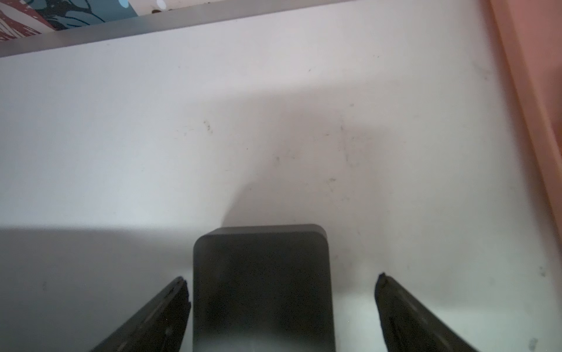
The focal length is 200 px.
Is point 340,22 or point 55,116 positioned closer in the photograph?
point 340,22

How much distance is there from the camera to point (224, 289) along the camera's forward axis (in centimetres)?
9.2

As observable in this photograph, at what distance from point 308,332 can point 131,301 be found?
113 millimetres

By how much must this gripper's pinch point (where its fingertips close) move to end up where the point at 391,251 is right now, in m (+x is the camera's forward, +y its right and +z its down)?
(0.016, 0.061, -0.010)

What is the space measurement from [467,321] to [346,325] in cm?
6.1

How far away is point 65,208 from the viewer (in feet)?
0.461

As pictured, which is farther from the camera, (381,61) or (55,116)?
(55,116)

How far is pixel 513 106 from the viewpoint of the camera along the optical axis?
0.367 feet

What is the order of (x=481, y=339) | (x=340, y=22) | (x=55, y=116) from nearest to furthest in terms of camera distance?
1. (x=481, y=339)
2. (x=340, y=22)
3. (x=55, y=116)

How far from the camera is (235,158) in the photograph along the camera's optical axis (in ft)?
0.424

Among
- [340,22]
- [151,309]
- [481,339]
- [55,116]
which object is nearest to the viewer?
[151,309]

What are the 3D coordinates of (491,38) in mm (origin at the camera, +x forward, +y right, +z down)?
(118, 126, -76)

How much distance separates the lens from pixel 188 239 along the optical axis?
0.126 metres

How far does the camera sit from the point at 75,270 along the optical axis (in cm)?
13.2

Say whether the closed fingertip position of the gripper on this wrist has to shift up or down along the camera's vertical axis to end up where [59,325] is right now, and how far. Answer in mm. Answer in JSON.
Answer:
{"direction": "down", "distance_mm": 40}

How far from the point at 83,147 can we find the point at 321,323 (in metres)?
0.191

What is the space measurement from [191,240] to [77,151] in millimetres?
111

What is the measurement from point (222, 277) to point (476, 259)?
0.132 m

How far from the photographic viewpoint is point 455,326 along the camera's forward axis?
103mm

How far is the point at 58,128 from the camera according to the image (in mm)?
150

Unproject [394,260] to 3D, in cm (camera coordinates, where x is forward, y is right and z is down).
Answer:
(11.0, 6.3, 4.5)

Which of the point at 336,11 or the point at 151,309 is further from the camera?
the point at 336,11

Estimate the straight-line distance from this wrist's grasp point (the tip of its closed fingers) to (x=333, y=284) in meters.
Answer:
0.035

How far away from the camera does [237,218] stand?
12.4cm

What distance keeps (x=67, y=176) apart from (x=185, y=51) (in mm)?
121

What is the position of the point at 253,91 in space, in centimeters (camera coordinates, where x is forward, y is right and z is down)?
(13.4, -1.9, -5.3)

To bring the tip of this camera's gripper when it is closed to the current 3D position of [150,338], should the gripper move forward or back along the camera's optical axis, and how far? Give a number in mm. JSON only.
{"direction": "back", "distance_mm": 22}
